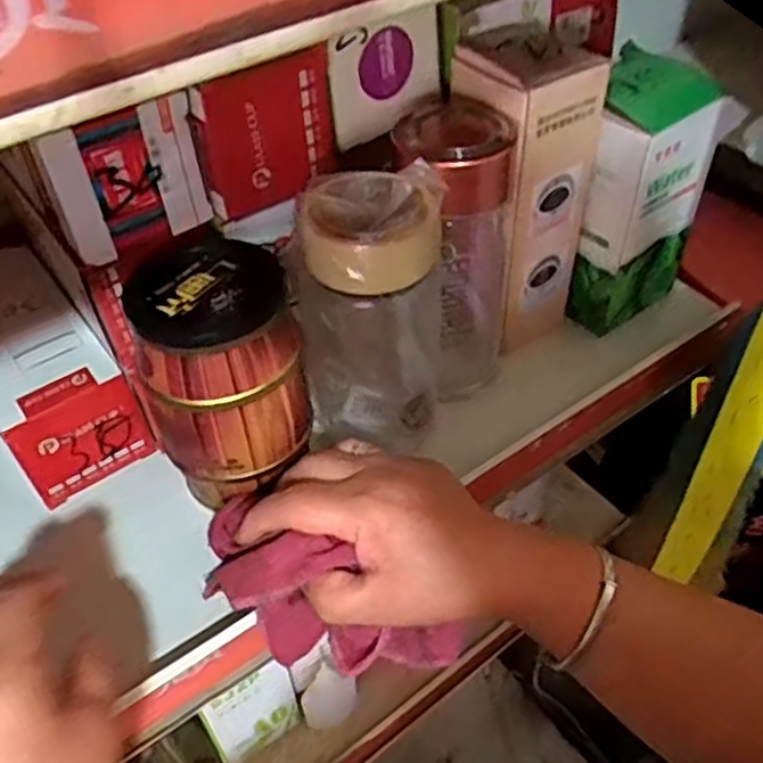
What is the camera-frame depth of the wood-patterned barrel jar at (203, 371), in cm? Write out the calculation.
Opposite edges: (193, 234), (245, 491)
True span parallel to the image plane ≈ 13.6 cm
Apparent span = √((245 - 193)² + (491 - 234)²) = 262 px
Focal length ≈ 750 px
Depth = focal length · true span / apparent span = 750 · 13.6 / 262 = 38.9 cm
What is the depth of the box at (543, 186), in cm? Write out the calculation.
Opposite edges: (525, 24), (525, 345)
True span parallel to the image plane ≈ 19.8 cm
Apparent span = 345 - 24 = 321 px
Depth = focal length · true span / apparent span = 750 · 19.8 / 321 = 46.3 cm
